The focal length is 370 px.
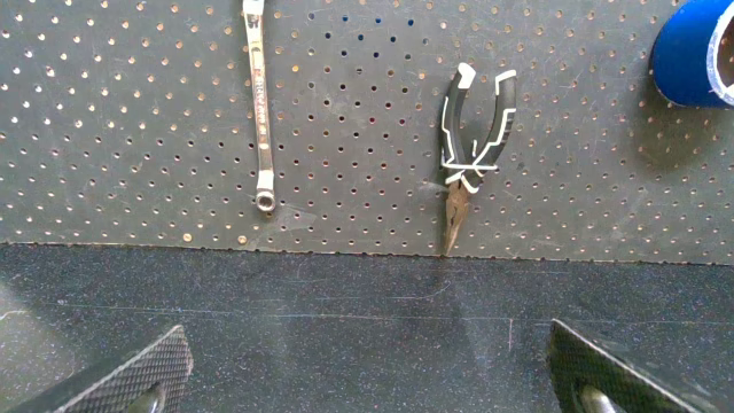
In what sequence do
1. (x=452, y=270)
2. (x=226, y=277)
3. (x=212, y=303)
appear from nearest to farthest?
1. (x=212, y=303)
2. (x=226, y=277)
3. (x=452, y=270)

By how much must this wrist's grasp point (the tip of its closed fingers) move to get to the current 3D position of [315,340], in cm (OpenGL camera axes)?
(-3.2, -6.3, -18.0)

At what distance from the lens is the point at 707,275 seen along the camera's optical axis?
364mm

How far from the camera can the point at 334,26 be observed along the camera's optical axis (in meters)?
0.29

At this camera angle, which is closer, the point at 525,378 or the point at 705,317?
the point at 525,378

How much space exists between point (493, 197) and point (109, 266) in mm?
356

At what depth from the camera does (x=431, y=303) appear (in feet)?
1.03

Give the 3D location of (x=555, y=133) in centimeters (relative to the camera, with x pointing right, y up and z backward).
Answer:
(17.3, 6.5, -32.5)

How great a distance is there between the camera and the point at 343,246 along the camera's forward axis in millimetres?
362

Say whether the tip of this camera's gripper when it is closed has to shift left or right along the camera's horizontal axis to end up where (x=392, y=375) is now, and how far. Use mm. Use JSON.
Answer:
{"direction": "right", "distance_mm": 23}

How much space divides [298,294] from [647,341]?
0.28 metres

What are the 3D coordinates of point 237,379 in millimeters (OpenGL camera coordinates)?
(-81, -114, -246)

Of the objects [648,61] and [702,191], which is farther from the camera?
[702,191]

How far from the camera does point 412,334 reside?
11.22 inches

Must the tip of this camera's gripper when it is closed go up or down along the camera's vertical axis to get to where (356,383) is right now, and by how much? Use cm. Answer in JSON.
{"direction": "down", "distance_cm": 8.2}

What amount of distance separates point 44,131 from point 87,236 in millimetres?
101

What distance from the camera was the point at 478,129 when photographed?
322 mm

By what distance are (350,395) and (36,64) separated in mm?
348

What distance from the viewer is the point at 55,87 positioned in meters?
0.30

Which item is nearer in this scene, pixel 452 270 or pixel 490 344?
pixel 490 344

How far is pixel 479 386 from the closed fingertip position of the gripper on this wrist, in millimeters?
194

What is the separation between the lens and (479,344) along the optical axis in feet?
0.92

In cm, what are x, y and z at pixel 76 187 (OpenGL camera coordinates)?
(-25.6, 1.8, -33.3)

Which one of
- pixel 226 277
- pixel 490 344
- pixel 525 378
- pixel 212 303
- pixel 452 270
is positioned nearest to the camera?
pixel 525 378

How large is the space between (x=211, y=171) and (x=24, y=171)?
0.17 metres

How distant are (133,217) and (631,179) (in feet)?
1.53

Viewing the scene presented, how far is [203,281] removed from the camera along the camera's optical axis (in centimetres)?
32.2
